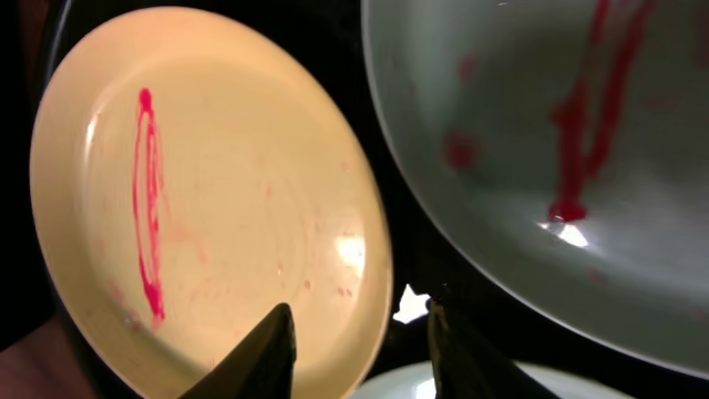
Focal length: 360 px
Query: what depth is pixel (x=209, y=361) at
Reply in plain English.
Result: 0.189m.
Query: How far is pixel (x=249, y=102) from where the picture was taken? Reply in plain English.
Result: 0.151m, roughly.
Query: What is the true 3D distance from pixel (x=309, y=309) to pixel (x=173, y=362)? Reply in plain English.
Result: Around 0.096m.
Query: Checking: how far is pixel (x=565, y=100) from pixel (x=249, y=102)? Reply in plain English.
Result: Approximately 0.116m.
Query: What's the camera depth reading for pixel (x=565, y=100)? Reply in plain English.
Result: Around 0.109m.
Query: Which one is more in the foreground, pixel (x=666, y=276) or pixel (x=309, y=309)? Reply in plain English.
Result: Closer: pixel (x=666, y=276)
